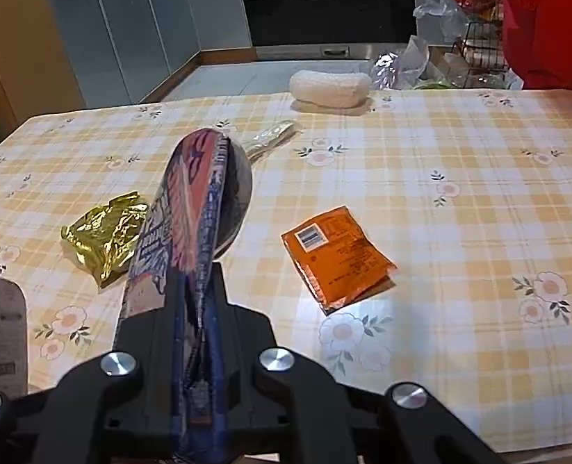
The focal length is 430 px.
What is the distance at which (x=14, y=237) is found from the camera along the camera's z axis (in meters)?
0.502

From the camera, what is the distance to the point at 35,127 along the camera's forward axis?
79.5cm

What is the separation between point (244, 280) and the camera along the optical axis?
420 mm

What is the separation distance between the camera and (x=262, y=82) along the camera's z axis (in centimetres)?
201.6

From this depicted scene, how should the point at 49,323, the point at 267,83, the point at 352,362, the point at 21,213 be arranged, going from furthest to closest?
the point at 267,83
the point at 21,213
the point at 49,323
the point at 352,362

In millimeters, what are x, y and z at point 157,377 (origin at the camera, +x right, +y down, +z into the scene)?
(-24, 29, 79)

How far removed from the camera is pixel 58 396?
0.067 metres

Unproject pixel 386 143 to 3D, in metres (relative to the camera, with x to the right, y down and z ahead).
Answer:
(0.142, -0.118, 0.578)

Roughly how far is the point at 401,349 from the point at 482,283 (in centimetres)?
10.9

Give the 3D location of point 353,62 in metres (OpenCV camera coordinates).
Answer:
(0.377, -0.858, 2.085)

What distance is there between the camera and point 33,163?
2.177ft

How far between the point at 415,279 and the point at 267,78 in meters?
1.840

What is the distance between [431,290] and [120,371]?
354 millimetres

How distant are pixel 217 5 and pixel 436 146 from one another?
194.6 centimetres

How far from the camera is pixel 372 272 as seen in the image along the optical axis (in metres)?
0.399

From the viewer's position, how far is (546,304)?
1.141 ft

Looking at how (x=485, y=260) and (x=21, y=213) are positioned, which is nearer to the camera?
(x=485, y=260)

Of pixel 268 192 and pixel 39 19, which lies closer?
pixel 268 192

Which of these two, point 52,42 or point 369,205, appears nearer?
point 369,205

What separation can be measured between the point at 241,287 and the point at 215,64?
2160mm

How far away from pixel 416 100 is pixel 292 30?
5.458 feet

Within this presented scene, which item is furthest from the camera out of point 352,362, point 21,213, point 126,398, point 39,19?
point 39,19

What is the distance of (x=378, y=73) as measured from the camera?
1.468 m
